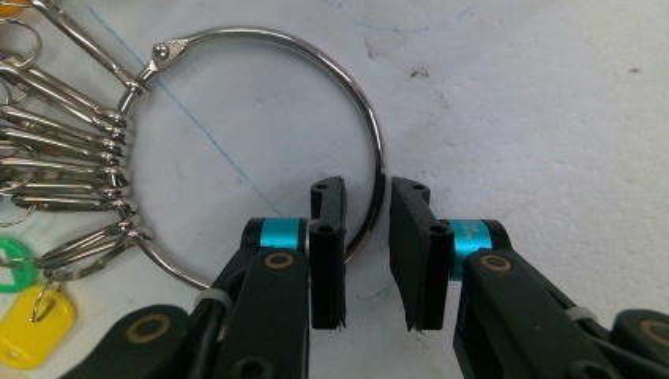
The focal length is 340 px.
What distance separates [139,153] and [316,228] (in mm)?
75

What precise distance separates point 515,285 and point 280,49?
8.4cm

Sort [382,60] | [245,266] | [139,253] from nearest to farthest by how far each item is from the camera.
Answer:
[245,266], [382,60], [139,253]

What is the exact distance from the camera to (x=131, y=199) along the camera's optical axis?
11.5cm

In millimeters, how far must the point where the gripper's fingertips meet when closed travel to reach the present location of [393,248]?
27

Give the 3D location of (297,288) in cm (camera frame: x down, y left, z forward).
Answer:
(1.7, 0.7, 6.0)

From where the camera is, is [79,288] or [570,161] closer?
[570,161]

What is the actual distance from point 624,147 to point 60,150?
0.560 feet

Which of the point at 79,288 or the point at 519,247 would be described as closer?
the point at 519,247

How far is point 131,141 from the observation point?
11.0 cm

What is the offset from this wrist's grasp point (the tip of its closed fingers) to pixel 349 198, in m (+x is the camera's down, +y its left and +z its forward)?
(-0.005, 0.005, -0.005)

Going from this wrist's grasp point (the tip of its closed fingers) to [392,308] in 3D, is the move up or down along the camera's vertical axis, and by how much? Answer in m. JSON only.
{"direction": "down", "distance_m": 0.033}

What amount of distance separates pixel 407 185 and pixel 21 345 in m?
0.154

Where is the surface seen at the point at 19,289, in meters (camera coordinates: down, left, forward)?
(0.037, 0.118, 0.127)

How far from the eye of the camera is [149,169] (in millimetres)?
112

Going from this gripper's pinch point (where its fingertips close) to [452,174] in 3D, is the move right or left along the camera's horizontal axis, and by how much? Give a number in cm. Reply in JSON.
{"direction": "right", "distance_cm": 2.6}

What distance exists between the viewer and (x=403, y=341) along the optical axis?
0.393ft

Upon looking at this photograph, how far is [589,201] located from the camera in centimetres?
10.1

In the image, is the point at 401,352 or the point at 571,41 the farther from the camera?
the point at 401,352

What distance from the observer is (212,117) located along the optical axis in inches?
4.15

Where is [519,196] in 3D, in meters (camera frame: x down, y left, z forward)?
(0.002, -0.056, 0.103)

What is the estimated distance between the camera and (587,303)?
0.110 meters

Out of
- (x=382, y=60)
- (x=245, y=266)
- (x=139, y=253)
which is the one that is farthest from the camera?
(x=139, y=253)

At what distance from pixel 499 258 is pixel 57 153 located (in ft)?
0.435

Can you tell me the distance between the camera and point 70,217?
12.0 cm

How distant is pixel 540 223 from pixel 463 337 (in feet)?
0.179

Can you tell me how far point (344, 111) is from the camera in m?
0.101
